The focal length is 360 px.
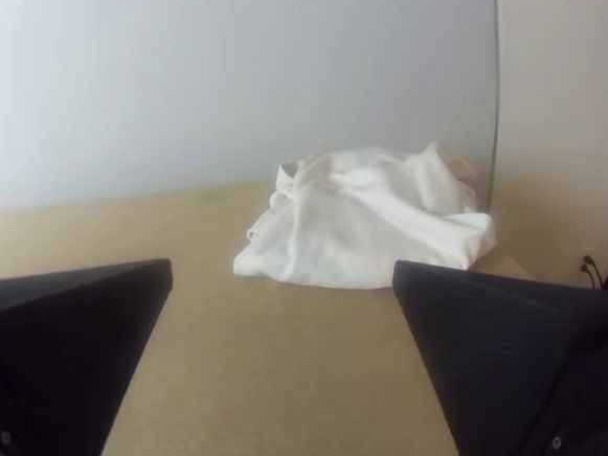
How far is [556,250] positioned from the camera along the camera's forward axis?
3.138 feet

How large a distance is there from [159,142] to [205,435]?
21.79 inches

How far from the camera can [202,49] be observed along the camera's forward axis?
1.808ft

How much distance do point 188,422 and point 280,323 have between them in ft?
0.364

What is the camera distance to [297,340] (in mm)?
265

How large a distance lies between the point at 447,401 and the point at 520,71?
2.751ft

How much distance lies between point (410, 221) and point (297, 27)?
1.442ft

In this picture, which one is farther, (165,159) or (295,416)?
(165,159)

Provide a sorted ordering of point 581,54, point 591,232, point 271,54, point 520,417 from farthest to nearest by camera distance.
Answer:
point 591,232 → point 581,54 → point 271,54 → point 520,417

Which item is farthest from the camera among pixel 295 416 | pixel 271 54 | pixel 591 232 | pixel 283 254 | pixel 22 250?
pixel 591 232

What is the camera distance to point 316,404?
0.700ft

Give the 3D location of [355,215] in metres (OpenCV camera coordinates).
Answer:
(0.048, -0.011, 0.332)

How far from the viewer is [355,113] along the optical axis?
2.145ft

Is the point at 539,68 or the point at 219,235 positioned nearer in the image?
the point at 219,235

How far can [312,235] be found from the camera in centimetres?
31.4

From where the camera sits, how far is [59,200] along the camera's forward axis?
0.633m

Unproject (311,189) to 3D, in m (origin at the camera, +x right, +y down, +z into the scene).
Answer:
(0.008, -0.040, 0.377)

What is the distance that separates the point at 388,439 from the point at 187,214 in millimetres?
379

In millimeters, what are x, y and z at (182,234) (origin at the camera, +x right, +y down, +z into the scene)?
(-146, 11, 418)

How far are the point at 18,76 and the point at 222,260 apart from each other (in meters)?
0.591

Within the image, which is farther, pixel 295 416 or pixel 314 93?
pixel 314 93

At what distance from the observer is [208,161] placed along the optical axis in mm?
650

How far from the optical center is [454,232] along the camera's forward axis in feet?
0.944
